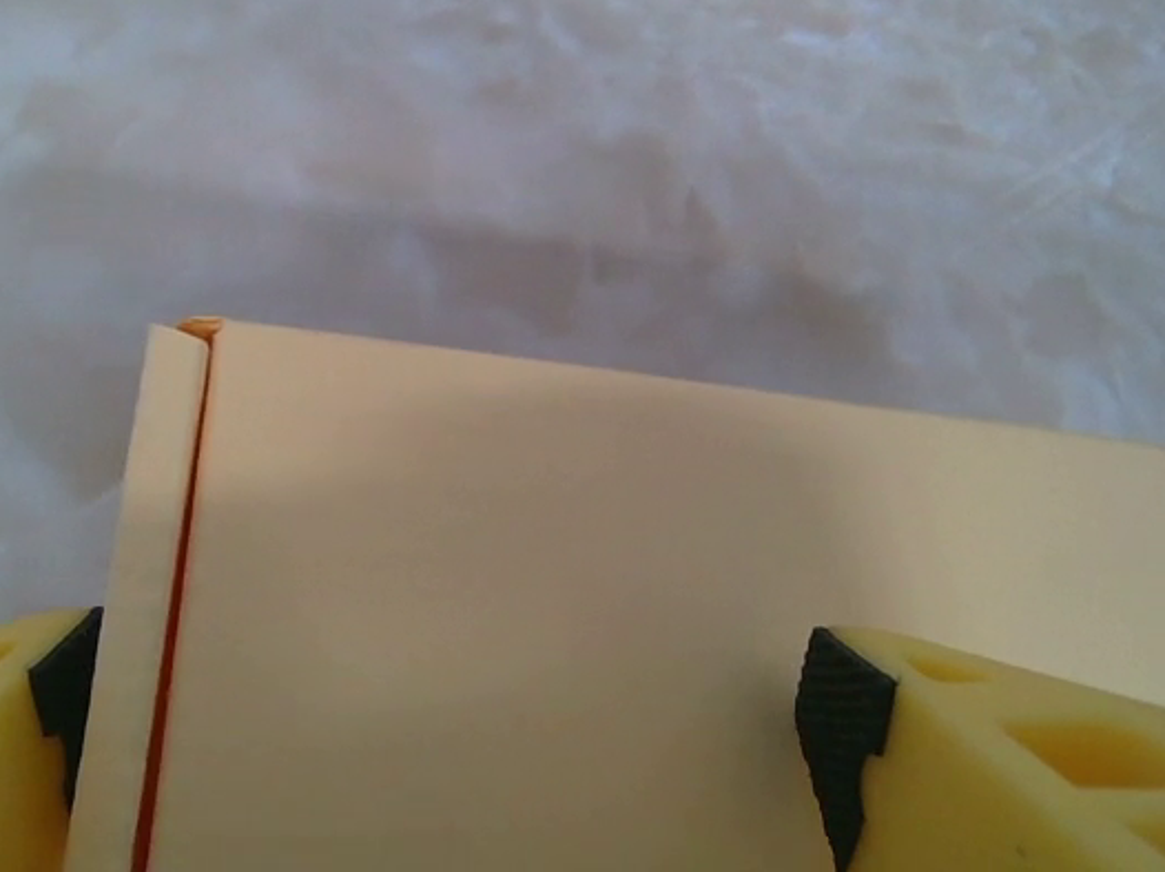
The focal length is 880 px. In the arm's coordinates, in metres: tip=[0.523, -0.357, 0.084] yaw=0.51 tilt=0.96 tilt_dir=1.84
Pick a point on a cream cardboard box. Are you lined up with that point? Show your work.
Cream cardboard box: pixel (452, 611)
Where the gripper would land if it went straight down: (466, 665)
Error right in the picture ≈ -0.002 m
Error up in the picture ≈ 0.006 m
Picture right, in the arm's axes = (cos(yaw), sin(yaw)) = (cos(0.51), sin(0.51)) = (0.873, 0.488)
Picture up, in the arm's axes = (-sin(yaw), cos(yaw)) = (-0.488, 0.873)
Move = error right * picture right + error up * picture up = -0.002 * (0.873, 0.488) + 0.006 * (-0.488, 0.873) = (-0.005, 0.004) m
Target = tip + move = (0.523, -0.357) + (-0.005, 0.004) = (0.518, -0.353) m
Length of the move = sqrt((-0.005)^2 + 0.004^2) = 0.006 m
Lined up (within 0.02 m)? 0.006 < 0.02, so yes
